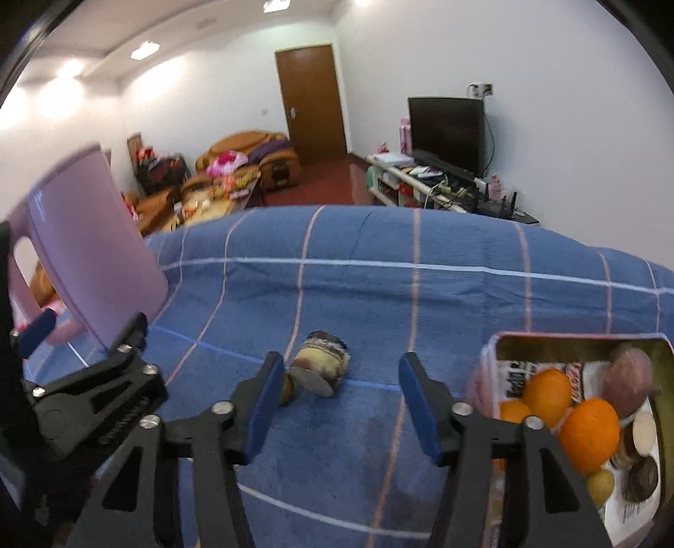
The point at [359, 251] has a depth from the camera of 20.1 cm.
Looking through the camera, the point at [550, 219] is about 88.9 cm away.
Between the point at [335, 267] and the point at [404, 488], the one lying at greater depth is the point at [335, 267].
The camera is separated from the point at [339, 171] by 342.4 cm.
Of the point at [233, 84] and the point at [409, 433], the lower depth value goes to the point at [409, 433].
